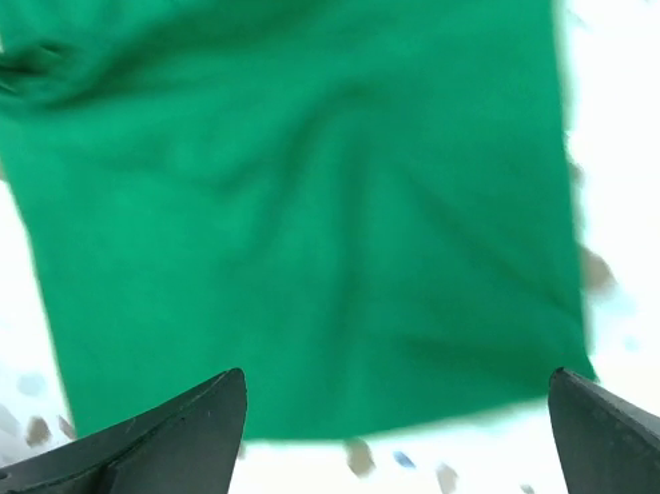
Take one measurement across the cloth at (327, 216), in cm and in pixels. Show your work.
Physical size: about 23.4 cm
Edge pixels: (22, 216), (571, 216)
Apparent size = 571 - 22 = 549 px
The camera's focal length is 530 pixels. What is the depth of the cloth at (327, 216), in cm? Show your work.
Distance from the camera = focal length * physical size / apparent size = 530 * 23.4 / 549 = 22.6 cm
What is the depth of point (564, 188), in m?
0.194
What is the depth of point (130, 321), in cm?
23.5
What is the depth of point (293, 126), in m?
0.202
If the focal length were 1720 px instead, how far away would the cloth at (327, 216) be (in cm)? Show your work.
Distance from the camera = focal length * physical size / apparent size = 1720 * 23.4 / 549 = 73.3 cm
